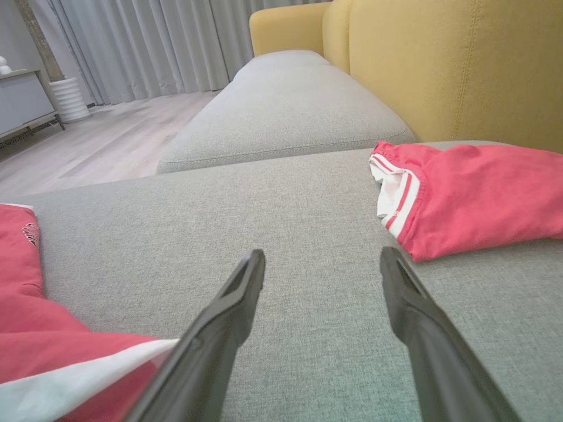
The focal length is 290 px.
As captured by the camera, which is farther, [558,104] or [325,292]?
[558,104]

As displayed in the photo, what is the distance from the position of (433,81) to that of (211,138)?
0.460 meters

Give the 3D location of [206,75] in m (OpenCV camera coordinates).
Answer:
(-0.843, -1.553, 3.553)

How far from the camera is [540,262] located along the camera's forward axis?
17.8 centimetres

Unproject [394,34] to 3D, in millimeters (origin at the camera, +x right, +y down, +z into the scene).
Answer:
(291, -454, 738)

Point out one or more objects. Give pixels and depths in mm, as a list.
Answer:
- yellow backrest [470,59]: 461 mm

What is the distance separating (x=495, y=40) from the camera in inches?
17.00

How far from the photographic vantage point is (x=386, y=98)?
0.844 metres

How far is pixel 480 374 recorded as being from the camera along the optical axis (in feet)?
0.175

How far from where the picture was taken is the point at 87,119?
3.082 metres

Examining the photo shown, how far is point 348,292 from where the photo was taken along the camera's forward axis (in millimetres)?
183

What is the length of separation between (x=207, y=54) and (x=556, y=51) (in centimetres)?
358.9

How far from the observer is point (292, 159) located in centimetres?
41.6

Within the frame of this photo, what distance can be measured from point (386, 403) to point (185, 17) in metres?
3.935

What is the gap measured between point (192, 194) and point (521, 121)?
0.576 metres

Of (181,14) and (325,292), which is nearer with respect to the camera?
(325,292)

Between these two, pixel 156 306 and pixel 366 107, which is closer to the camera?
pixel 156 306

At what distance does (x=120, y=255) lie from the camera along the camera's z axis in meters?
0.252
